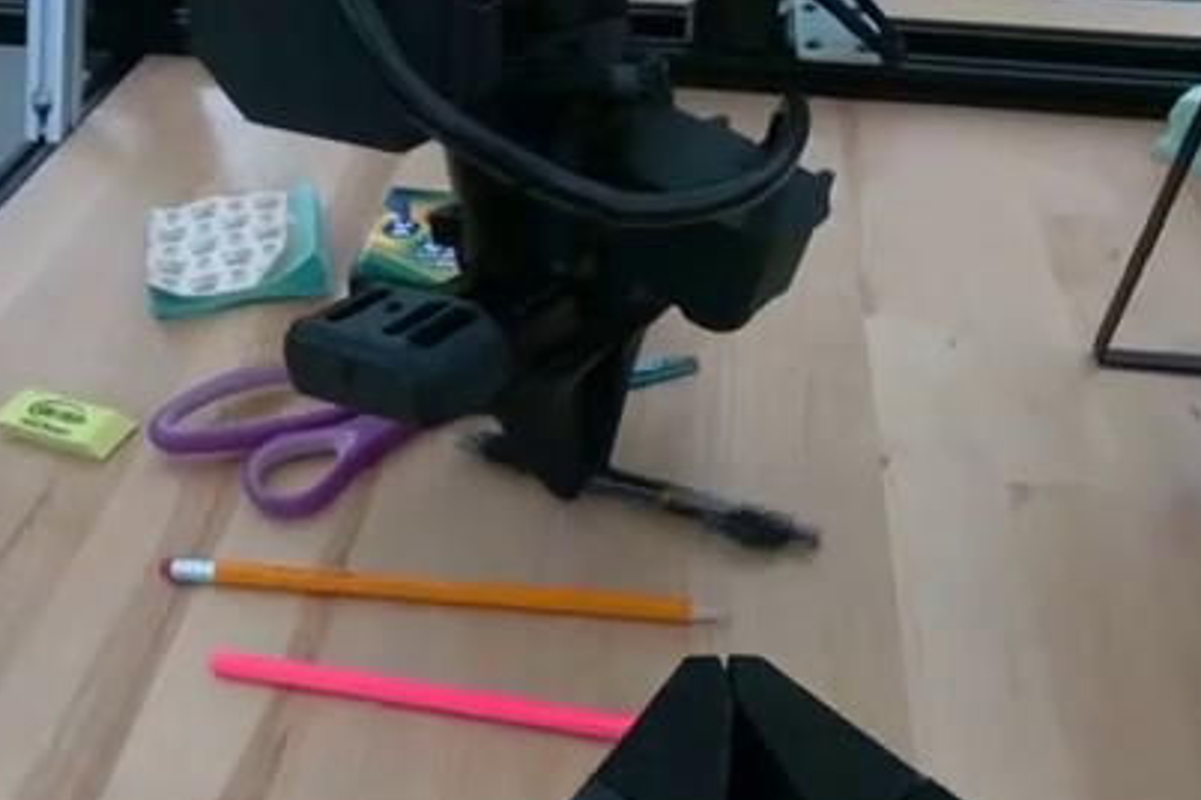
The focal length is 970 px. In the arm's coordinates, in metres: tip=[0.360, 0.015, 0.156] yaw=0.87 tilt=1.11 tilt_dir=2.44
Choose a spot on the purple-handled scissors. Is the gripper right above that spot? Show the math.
Purple-handled scissors: pixel (333, 431)
Where the gripper would land: below the image
Error right in the image ~ -0.120 m
Error up in the image ~ 0.207 m
Image right, in the arm's axes = (cos(yaw), sin(yaw)) = (cos(0.87), sin(0.87)) = (0.645, 0.764)
Image up, in the arm's axes = (-sin(yaw), cos(yaw)) = (-0.764, 0.645)
Move = error right * image right + error up * image up = -0.120 * (0.645, 0.764) + 0.207 * (-0.764, 0.645) = (-0.236, 0.042) m
Goal = tip + move = (0.360, 0.015) + (-0.236, 0.042) = (0.124, 0.057) m
Distance to move = sqrt((-0.236)**2 + 0.042**2) = 0.240 m
Lined up (within 0.02 m)? 0.240 >= 0.02, so no
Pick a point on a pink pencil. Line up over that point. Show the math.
Pink pencil: pixel (312, 676)
Where the gripper would land: below the image
Error right in the image ~ -0.107 m
Error up in the image ~ 0.106 m
Image right, in the arm's axes = (cos(yaw), sin(yaw)) = (cos(0.87), sin(0.87)) = (0.645, 0.764)
Image up, in the arm's axes = (-sin(yaw), cos(yaw)) = (-0.764, 0.645)
Move = error right * image right + error up * image up = -0.107 * (0.645, 0.764) + 0.106 * (-0.764, 0.645) = (-0.150, -0.013) m
Goal = tip + move = (0.360, 0.015) + (-0.150, -0.013) = (0.210, 0.002) m
Distance to move = sqrt((-0.150)**2 + (-0.013)**2) = 0.151 m
Lined up already (within 0.02 m)? 0.151 >= 0.02, so no
